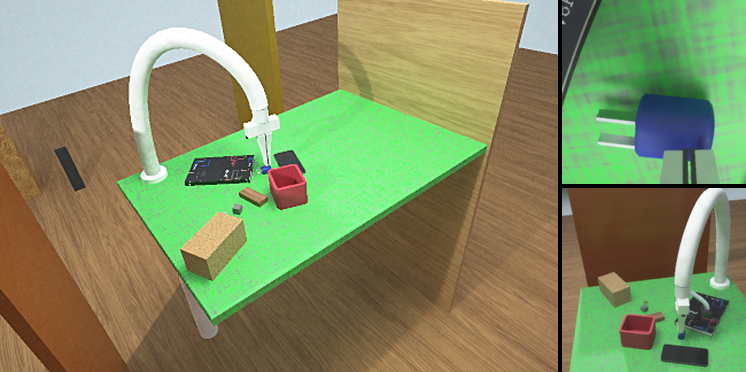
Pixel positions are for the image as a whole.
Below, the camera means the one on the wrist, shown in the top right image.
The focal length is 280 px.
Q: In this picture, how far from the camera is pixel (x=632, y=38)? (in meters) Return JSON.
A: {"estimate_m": 0.12}
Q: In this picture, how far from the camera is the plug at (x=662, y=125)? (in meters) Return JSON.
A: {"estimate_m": 0.11}
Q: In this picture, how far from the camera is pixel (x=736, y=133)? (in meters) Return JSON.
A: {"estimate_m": 0.14}
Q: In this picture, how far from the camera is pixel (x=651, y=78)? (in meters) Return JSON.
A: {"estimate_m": 0.13}
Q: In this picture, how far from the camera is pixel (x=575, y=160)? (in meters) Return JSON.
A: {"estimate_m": 0.16}
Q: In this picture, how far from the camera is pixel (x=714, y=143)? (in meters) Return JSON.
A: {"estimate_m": 0.14}
